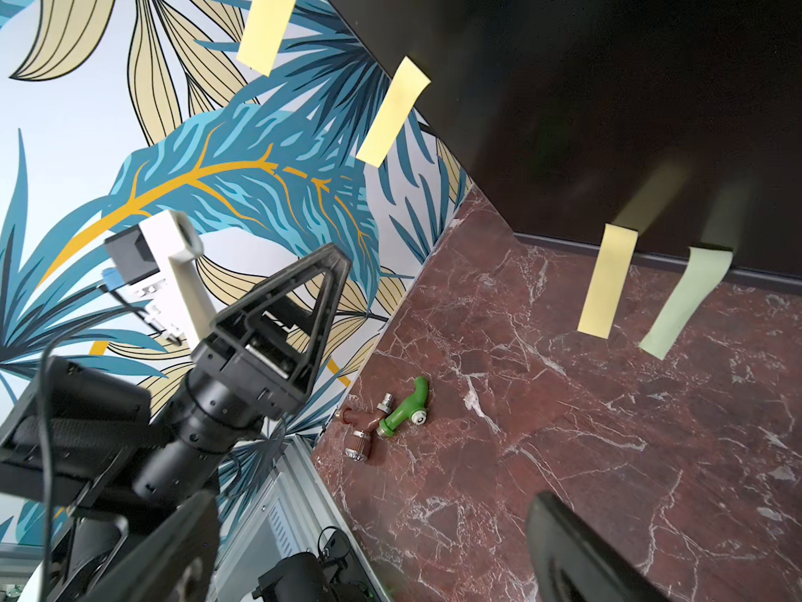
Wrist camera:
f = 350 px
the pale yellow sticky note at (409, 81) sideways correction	Right: 2.1 cm
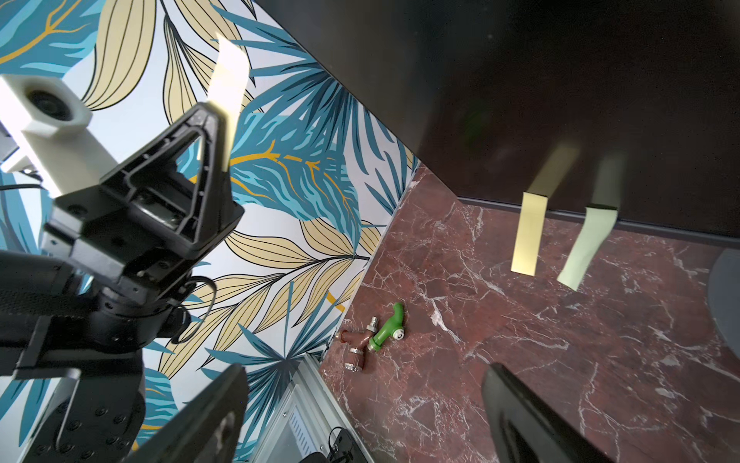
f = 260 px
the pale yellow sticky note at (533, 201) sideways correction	Right: 15.7 cm
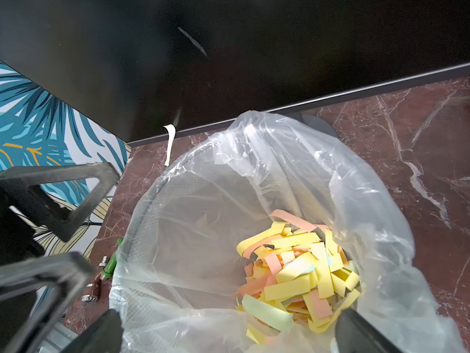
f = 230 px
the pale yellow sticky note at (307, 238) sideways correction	Right: 11.8 cm
